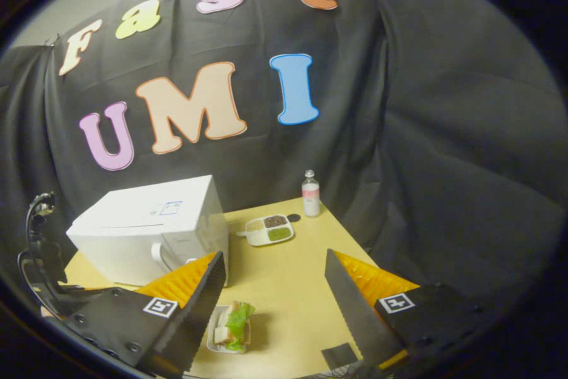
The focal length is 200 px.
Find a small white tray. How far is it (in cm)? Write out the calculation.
Location: (257, 235)
Opposite edges: (245, 236), (291, 224)
Size in pixels = sqrt((291 - 245)^2 + (236 - 224)^2) = 48 px
Physical size ≈ 15.4 cm
Distance = focal length * physical size / size in pixels = 200 * 15.4 / 48 = 64.2 cm
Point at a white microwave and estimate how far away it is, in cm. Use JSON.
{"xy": [153, 226], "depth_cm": 34.2}
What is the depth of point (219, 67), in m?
0.57
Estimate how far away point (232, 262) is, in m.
0.52
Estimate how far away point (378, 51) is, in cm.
61.9
